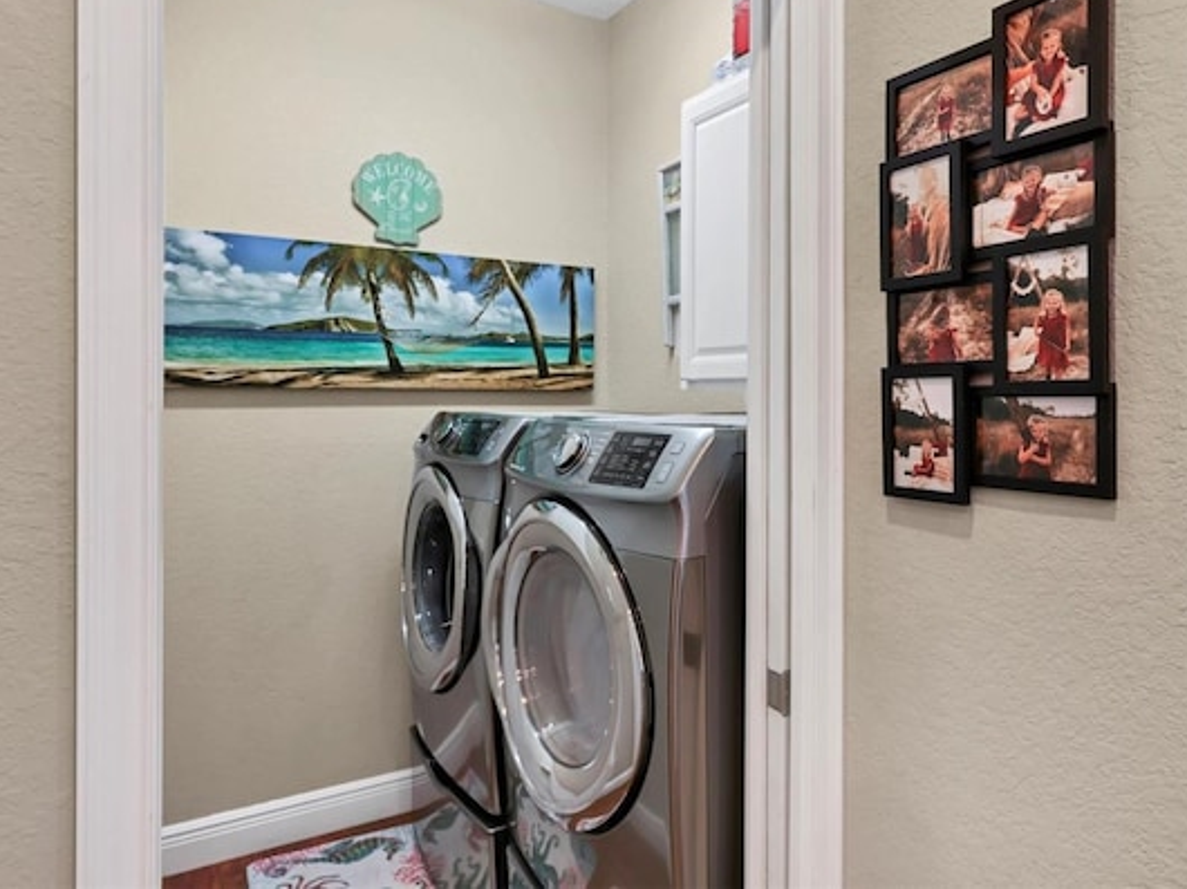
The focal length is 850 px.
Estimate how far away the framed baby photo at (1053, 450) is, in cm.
89.4
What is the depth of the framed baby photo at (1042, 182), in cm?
89.9
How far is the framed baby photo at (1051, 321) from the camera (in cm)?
88.6
